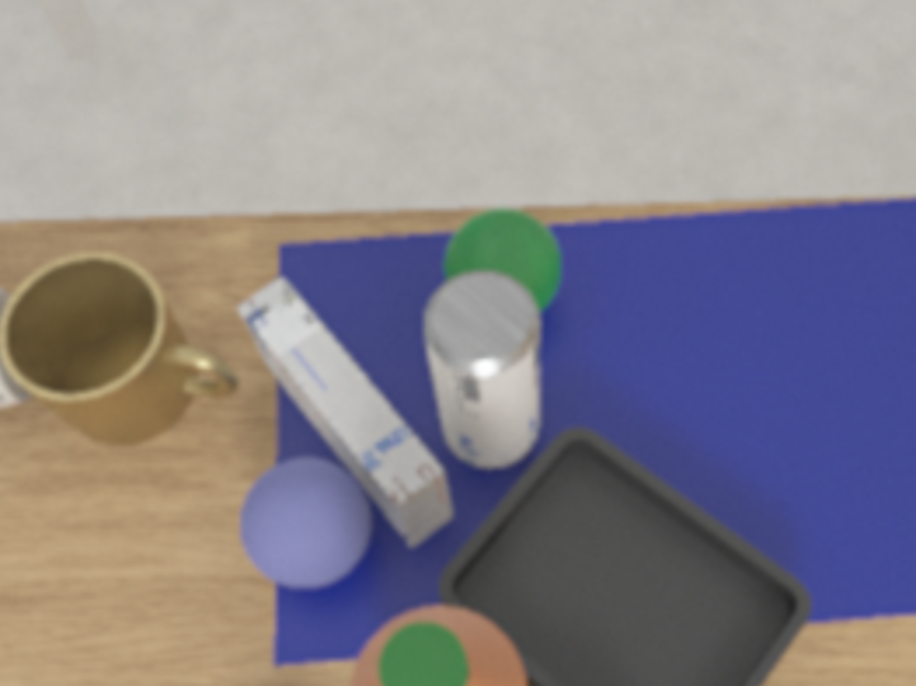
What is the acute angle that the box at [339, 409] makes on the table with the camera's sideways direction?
52°.

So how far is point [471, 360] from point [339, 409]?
9.0 cm.

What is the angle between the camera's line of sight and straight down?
26°.

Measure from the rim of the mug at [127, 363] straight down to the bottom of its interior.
7.2 cm.

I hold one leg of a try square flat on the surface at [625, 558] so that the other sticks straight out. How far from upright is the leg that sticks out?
0°.

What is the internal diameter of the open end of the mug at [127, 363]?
8.0 cm.

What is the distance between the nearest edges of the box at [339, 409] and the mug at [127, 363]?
2.0 cm.

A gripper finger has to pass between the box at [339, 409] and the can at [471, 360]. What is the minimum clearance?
2.3 cm.

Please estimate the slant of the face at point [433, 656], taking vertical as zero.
90°.

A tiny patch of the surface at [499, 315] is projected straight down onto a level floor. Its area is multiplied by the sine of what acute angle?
90°.

